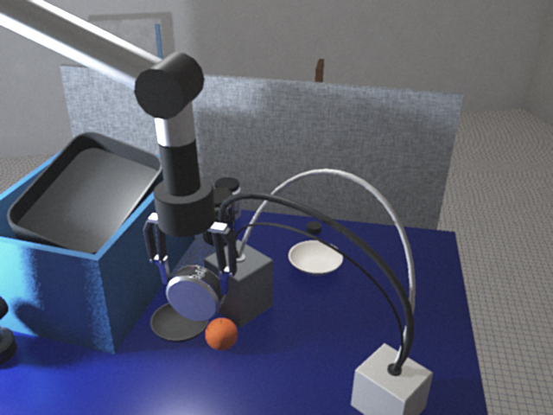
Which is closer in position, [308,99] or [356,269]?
[356,269]

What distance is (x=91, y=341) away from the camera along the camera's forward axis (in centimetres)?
107.8

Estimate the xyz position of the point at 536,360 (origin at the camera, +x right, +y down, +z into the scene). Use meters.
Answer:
(0.977, 0.577, 2.138)

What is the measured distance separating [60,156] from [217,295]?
0.57 meters

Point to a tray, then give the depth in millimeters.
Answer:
(85, 194), 1195 millimeters

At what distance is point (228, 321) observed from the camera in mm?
1083

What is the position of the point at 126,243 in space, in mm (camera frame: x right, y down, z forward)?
(-278, 67, 1055)

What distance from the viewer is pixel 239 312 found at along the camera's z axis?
1119 millimetres

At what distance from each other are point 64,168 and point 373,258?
0.71 meters

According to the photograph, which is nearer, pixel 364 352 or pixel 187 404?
pixel 187 404

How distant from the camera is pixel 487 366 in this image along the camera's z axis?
2112 mm

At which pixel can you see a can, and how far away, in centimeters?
(195,293), 83.1 centimeters

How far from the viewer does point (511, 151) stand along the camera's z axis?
369.1cm

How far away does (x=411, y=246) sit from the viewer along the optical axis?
139.5 centimetres

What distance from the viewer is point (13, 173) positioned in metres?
3.33

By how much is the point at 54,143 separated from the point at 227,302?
277.7 cm

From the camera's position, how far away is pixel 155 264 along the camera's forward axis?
119.6 centimetres

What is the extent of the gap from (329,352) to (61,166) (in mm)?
681

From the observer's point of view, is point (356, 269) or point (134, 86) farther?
point (356, 269)
